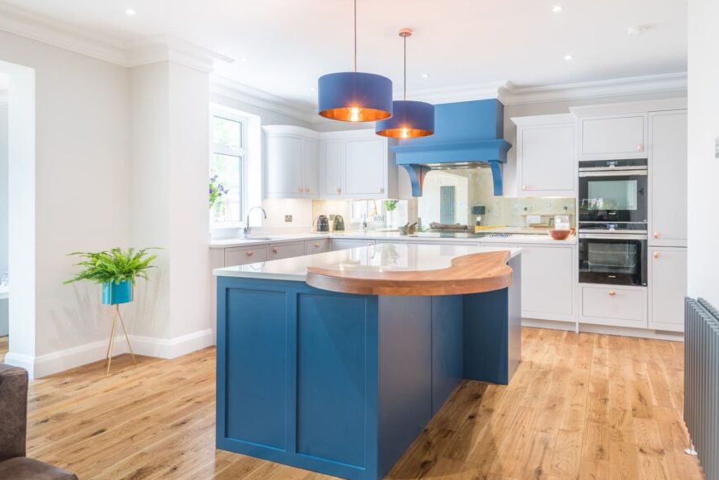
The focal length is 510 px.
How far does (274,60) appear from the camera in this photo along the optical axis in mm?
4695

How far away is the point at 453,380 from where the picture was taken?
3.37 metres

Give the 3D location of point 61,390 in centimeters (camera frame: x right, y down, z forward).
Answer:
(-198, 100, 348)

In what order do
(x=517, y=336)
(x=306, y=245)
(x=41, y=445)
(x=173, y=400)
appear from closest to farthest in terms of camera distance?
(x=41, y=445) < (x=173, y=400) < (x=517, y=336) < (x=306, y=245)

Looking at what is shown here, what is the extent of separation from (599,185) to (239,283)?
12.4 ft

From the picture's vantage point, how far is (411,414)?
8.42 ft

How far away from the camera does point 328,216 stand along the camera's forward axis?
275 inches

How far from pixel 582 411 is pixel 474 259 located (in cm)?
118

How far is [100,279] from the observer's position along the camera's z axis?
380 centimetres

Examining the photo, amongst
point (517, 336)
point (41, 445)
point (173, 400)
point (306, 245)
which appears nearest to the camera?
point (41, 445)

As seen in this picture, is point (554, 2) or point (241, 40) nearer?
point (554, 2)

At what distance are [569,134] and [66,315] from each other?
483cm

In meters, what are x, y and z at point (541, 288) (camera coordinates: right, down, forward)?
(1.84, 0.49, 5.10)

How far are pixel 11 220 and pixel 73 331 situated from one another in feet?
3.06

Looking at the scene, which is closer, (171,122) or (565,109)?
(171,122)

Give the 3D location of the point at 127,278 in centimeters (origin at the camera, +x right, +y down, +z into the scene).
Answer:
(-172, 28, 388)

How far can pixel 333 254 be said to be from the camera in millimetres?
3040

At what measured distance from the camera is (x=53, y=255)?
3.87m

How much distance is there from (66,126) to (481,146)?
3.87 m

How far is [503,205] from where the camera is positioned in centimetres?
590

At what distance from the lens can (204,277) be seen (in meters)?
4.55

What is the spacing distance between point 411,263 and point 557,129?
11.6ft

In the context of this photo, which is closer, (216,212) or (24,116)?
(24,116)
